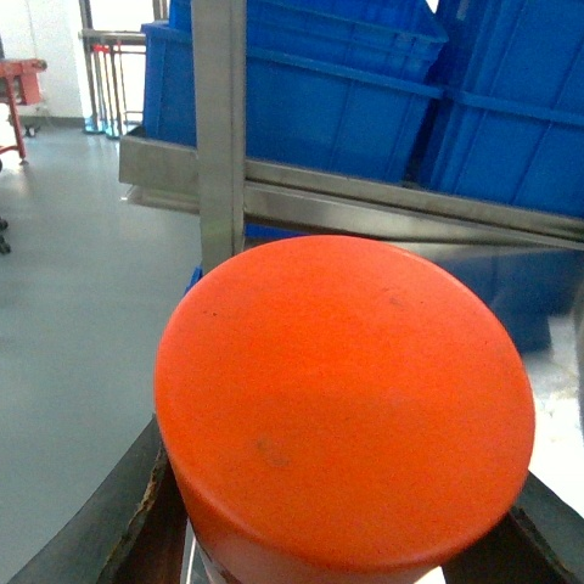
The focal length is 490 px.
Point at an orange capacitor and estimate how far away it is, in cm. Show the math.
Location: (346, 402)
Edges: (155, 409), (533, 409)
Size in pixels = 533 - 155 = 378 px
Actual size ≈ 4.9 cm
Distance from the camera = focal length * actual size / size in pixels = 490 * 4.9 / 378 = 6.4 cm
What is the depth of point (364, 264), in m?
0.069
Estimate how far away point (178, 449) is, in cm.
6.0
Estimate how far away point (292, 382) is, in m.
0.061
